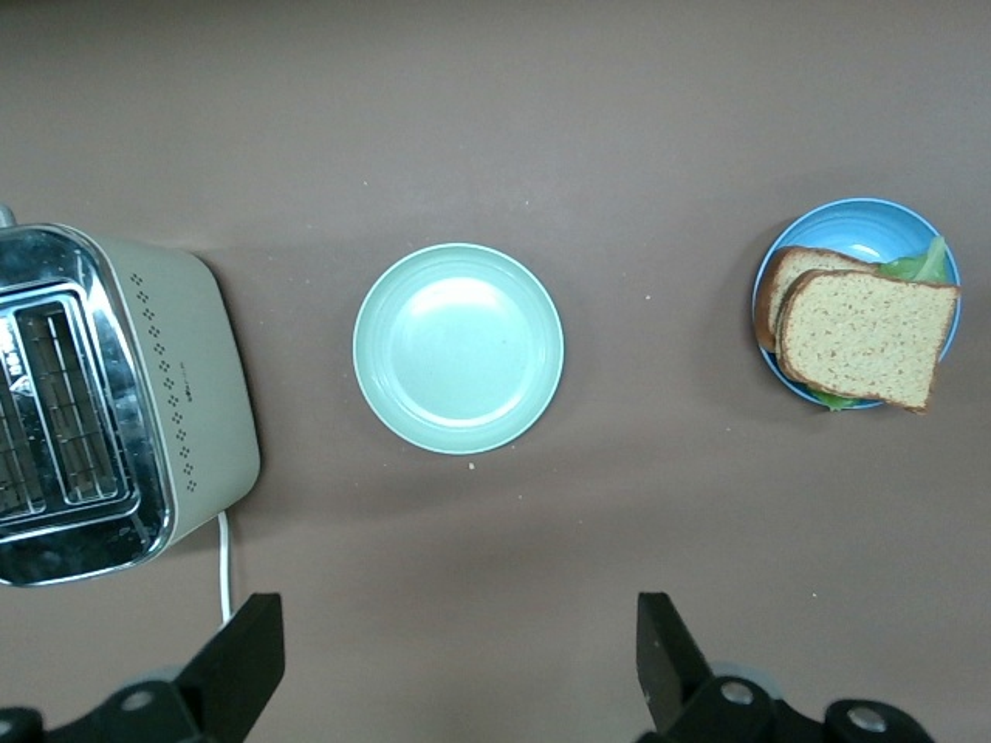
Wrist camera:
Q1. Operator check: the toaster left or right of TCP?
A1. left

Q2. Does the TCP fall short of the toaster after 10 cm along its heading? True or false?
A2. true

